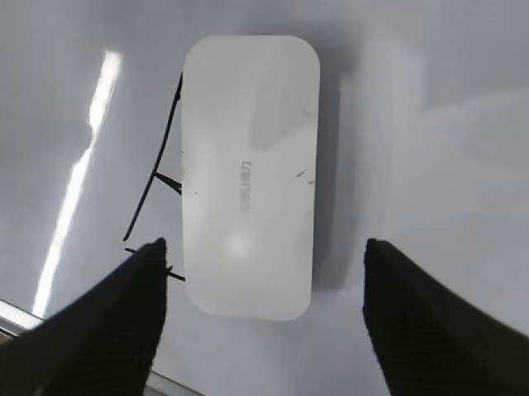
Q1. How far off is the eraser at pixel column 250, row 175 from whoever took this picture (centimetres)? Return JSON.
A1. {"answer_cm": 17.6}

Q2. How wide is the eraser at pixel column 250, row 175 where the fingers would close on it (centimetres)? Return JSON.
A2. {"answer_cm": 6.0}

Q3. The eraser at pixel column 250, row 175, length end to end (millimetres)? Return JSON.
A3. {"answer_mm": 128}

